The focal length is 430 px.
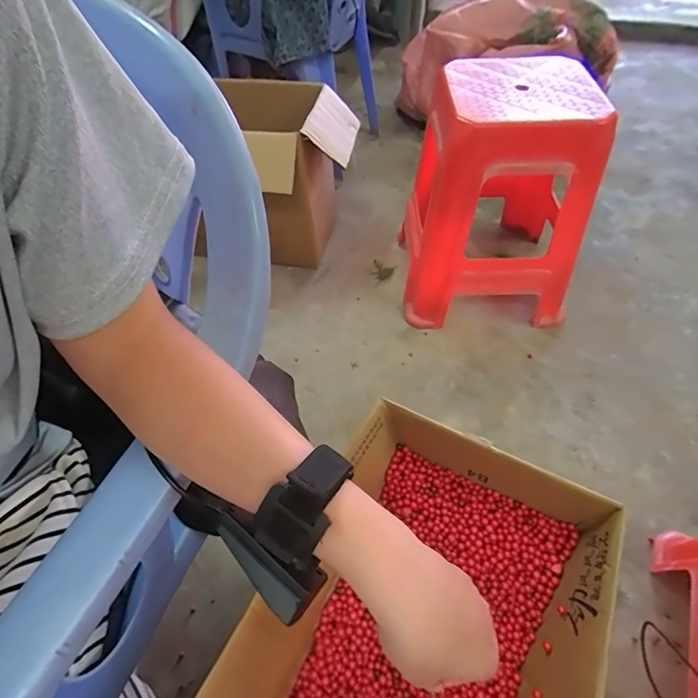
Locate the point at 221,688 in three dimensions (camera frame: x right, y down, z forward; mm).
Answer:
(-99, 263, 331)

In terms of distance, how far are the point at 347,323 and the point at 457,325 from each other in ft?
0.913

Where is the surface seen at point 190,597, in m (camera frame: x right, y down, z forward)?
(-0.278, 0.437, 0.752)

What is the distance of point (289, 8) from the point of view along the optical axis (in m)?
1.162

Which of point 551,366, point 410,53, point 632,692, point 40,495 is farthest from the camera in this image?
point 410,53

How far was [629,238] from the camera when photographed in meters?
1.255

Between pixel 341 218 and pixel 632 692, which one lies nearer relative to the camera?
pixel 632 692

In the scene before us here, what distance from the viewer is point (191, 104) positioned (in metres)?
0.297

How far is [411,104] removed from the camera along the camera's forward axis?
168.1 centimetres

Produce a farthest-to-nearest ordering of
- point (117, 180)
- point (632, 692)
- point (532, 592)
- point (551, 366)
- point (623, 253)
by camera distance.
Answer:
point (623, 253) > point (551, 366) > point (632, 692) > point (532, 592) > point (117, 180)

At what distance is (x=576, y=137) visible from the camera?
29.14 inches

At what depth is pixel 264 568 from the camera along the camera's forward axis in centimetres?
23.9

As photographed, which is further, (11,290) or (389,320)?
(389,320)

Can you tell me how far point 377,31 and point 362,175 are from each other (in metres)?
1.345

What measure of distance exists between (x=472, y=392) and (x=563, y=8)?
1347 millimetres

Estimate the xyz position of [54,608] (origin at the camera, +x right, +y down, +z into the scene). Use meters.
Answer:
(-0.153, 0.135, 0.223)

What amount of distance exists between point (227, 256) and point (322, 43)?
1229 mm

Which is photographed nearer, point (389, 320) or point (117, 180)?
point (117, 180)

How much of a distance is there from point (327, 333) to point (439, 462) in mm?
637

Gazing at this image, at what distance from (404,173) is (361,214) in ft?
1.117

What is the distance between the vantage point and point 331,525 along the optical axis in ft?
0.690

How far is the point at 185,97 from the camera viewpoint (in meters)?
0.298

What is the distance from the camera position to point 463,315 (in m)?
1.072
